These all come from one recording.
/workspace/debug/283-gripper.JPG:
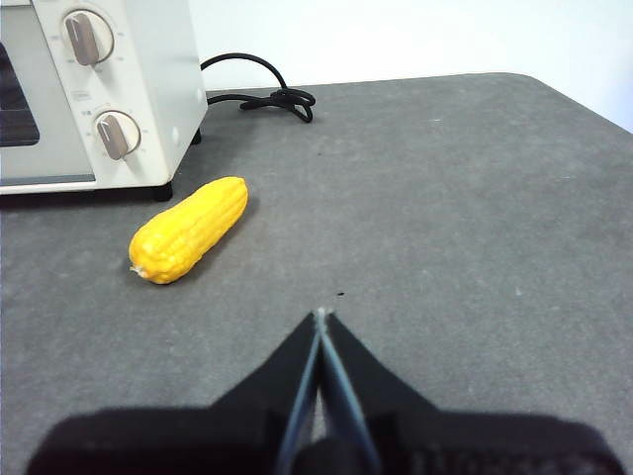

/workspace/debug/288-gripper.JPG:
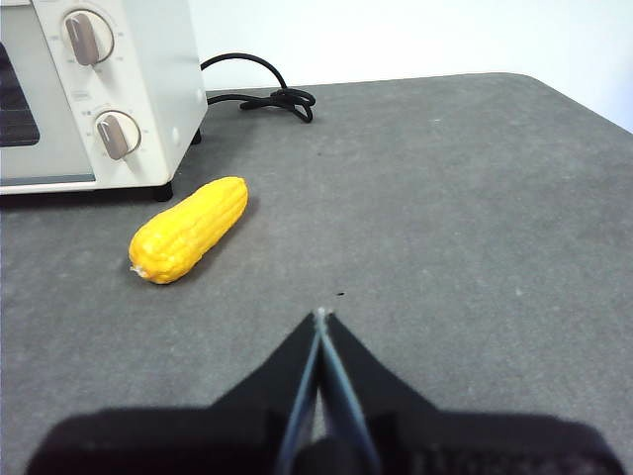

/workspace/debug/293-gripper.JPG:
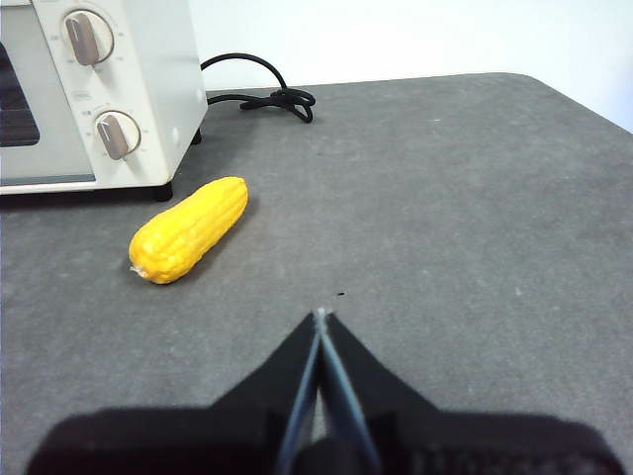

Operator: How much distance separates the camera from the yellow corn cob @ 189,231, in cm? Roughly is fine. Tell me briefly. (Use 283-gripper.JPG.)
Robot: Relative to the camera, the yellow corn cob @ 189,231 sits at a depth of 33 cm.
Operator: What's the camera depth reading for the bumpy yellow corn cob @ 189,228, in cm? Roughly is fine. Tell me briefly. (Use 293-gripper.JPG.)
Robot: The range from the camera to the bumpy yellow corn cob @ 189,228 is 33 cm.
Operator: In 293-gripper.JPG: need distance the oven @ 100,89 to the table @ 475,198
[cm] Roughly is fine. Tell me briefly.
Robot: As the crow flies, the oven @ 100,89 to the table @ 475,198 is 33 cm.
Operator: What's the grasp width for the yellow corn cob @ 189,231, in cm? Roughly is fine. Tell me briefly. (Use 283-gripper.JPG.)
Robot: The width of the yellow corn cob @ 189,231 is 4 cm.
